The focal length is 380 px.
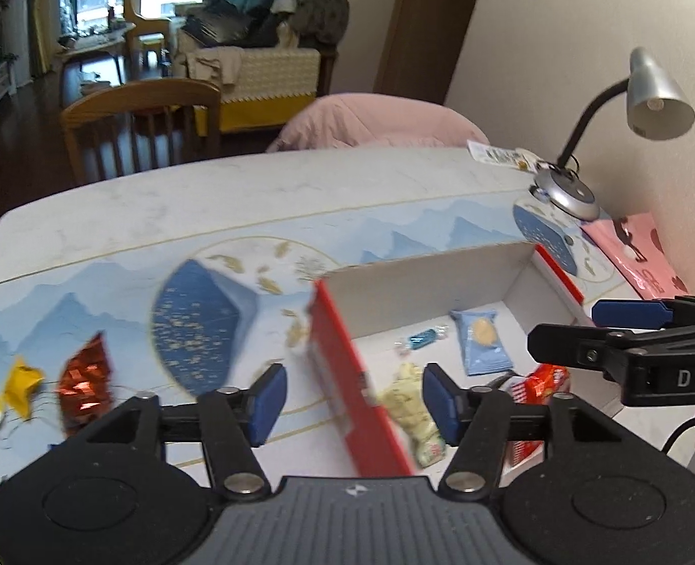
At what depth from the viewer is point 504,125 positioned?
104.9 centimetres

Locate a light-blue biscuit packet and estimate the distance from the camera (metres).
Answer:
(483, 341), 0.413 metres

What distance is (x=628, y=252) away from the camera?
633 mm

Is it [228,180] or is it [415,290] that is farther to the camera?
[228,180]

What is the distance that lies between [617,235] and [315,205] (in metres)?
0.64

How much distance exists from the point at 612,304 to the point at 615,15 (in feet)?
3.07

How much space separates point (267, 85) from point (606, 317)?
1.98 metres

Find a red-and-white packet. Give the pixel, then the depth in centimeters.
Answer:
[541,384], 30.3 centimeters

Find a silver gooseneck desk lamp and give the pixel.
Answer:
[656, 97]

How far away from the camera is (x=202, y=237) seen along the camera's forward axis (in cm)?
47.3

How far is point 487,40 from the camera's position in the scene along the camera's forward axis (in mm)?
992

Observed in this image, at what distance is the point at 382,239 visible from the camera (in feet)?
1.74

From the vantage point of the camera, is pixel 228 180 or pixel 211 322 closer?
pixel 211 322

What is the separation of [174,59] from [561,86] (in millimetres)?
2396

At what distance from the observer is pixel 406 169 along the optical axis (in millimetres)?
683

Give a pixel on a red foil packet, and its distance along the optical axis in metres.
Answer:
[84, 379], 0.257 metres

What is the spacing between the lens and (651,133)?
0.48 meters

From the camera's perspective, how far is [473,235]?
22.85 inches

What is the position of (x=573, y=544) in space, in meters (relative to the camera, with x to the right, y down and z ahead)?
(0.034, 0.039, 0.039)

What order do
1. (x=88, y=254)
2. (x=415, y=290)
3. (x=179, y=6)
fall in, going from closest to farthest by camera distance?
1. (x=415, y=290)
2. (x=88, y=254)
3. (x=179, y=6)

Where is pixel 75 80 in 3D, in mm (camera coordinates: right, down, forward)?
(-2698, -1987, 2604)
